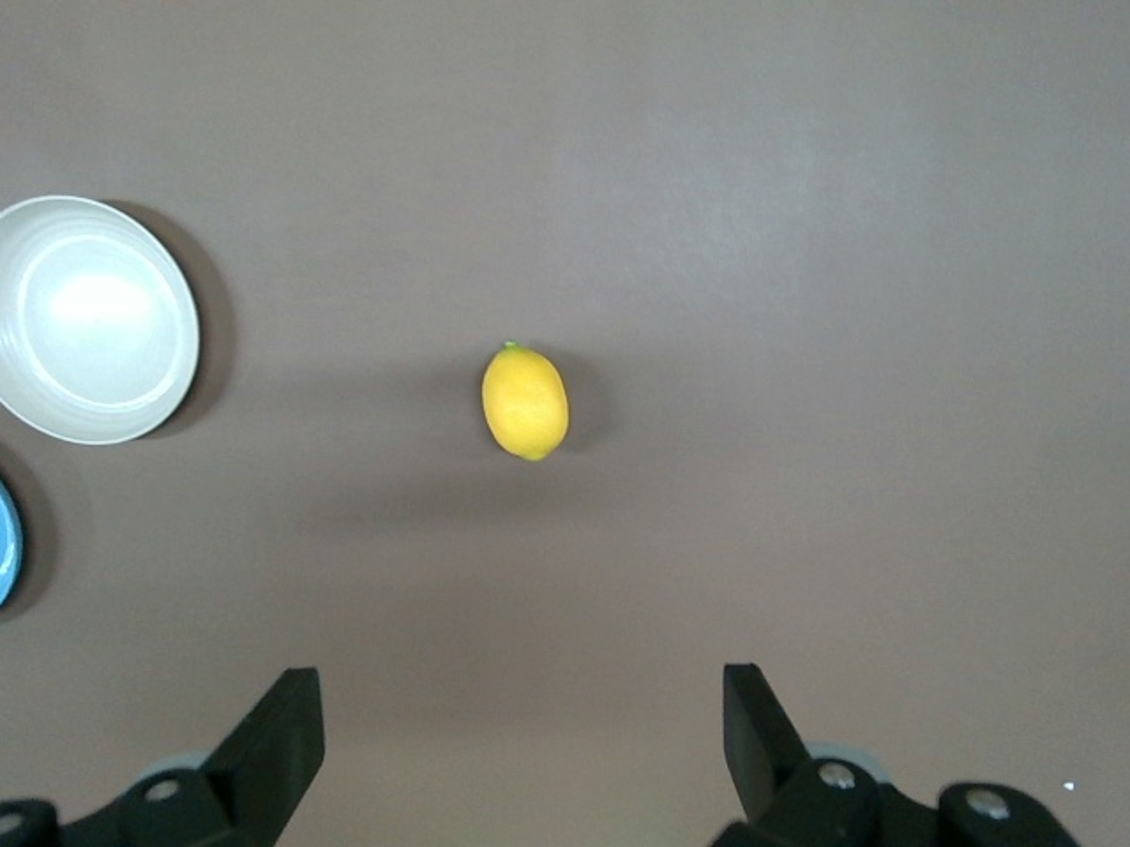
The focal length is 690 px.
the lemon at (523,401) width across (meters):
0.08
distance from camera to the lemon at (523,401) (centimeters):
50
